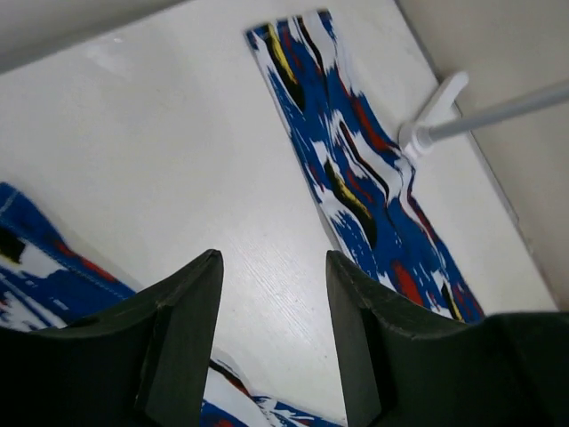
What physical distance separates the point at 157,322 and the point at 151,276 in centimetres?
31.1

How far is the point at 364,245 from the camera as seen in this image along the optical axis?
19.06 inches

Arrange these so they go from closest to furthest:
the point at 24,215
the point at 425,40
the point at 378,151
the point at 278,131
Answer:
1. the point at 24,215
2. the point at 278,131
3. the point at 378,151
4. the point at 425,40

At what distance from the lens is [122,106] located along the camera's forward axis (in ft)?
1.198

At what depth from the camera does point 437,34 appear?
607 mm

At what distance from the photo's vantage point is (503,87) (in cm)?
59.1

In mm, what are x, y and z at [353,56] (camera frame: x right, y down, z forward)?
(102, -248, 530)

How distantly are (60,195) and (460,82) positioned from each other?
0.635m

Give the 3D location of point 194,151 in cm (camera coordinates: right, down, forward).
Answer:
(-10.6, -7.6, 39.7)

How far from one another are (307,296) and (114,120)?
303 millimetres

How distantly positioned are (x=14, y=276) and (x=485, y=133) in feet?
2.451

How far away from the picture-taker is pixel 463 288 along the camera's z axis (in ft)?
1.948

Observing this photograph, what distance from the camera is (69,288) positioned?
1.066ft

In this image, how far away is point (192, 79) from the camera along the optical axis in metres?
0.405

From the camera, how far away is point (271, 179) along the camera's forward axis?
44.2 cm

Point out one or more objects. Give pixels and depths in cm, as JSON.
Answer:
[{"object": "back leg", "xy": [356, 151], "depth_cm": 51.0}]

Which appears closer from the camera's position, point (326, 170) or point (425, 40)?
point (326, 170)

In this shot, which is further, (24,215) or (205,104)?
(205,104)
